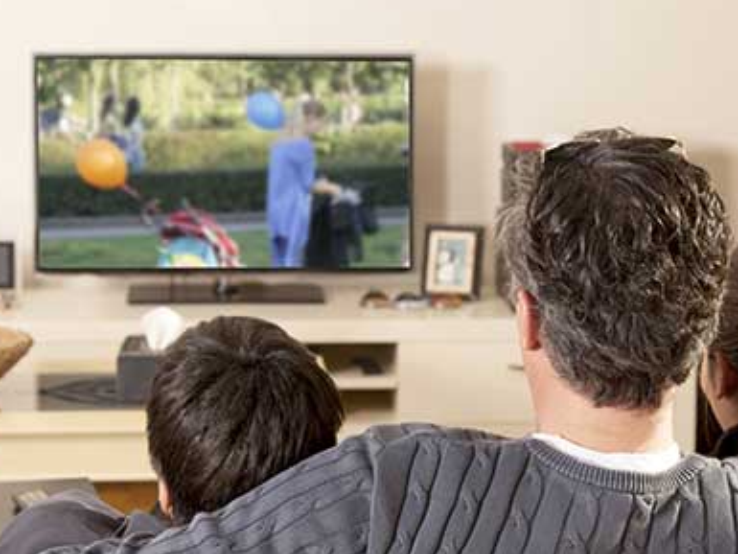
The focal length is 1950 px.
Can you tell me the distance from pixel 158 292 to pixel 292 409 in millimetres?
3351

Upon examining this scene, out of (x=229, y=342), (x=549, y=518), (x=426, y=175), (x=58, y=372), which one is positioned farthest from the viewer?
(x=426, y=175)

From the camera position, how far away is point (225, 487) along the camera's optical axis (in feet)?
7.63

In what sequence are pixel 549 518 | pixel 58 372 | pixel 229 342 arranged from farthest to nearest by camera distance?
1. pixel 58 372
2. pixel 229 342
3. pixel 549 518

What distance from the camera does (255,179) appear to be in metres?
5.56

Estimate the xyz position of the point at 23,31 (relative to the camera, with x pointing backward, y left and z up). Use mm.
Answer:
(-5607, 982, 699)

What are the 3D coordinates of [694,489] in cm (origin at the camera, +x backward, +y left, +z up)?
(-186, -31, -20)

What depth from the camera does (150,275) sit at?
566cm

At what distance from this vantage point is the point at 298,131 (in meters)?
5.55

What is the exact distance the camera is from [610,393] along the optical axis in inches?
73.5

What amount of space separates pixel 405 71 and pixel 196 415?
3.29m

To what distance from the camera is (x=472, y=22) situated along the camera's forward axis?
567cm

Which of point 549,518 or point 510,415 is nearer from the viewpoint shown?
point 549,518

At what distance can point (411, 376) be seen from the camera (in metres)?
5.31

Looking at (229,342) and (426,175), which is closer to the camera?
(229,342)

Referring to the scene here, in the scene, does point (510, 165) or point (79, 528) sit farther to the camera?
point (510, 165)

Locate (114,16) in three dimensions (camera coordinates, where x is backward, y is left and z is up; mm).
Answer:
(-5603, 727, 744)

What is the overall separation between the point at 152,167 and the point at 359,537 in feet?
12.5

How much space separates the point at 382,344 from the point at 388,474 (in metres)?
3.73

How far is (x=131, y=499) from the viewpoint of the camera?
5.02m

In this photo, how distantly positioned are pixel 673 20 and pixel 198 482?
3.69 m

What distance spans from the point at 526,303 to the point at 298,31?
383cm

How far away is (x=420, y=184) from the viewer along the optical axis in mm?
5791
